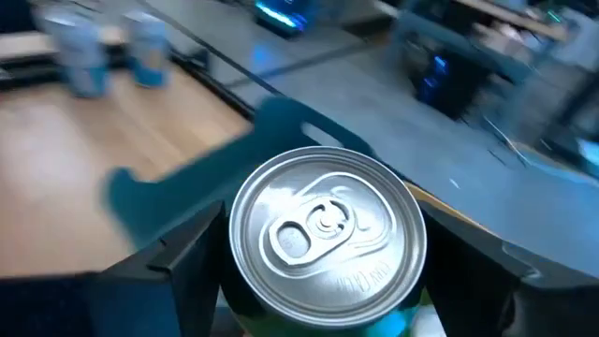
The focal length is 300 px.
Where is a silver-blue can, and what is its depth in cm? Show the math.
Pixel: (144, 26)
Edge pixels: (129, 50), (168, 46)
Span in the image = sqrt((168 - 129)^2 + (50 - 46)^2) = 39 px
True span: about 6.6 cm
Distance from the camera = focal length * true span / span in the image = 300 * 6.6 / 39 = 50.8 cm
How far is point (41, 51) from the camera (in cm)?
56.7
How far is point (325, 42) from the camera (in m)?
3.326
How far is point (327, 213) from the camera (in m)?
0.088
